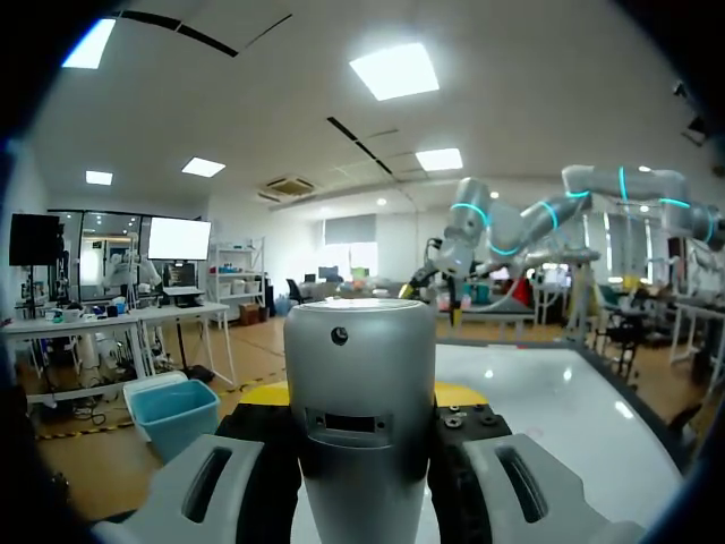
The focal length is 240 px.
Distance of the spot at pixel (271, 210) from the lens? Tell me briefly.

Approximately 5.20 meters.

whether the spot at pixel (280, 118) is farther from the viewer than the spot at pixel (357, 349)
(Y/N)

Y.

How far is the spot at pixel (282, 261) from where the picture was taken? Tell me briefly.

About 5.60 meters from the camera.

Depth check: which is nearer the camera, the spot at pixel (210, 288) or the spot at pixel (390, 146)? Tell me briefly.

Pretty sure it's the spot at pixel (390, 146).

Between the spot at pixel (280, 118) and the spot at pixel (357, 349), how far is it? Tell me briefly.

Straight line: 2.76 meters.

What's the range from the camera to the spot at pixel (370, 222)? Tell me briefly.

Its depth is about 5.43 meters.

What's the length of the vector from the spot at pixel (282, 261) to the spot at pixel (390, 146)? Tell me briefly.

Around 3.90 meters.

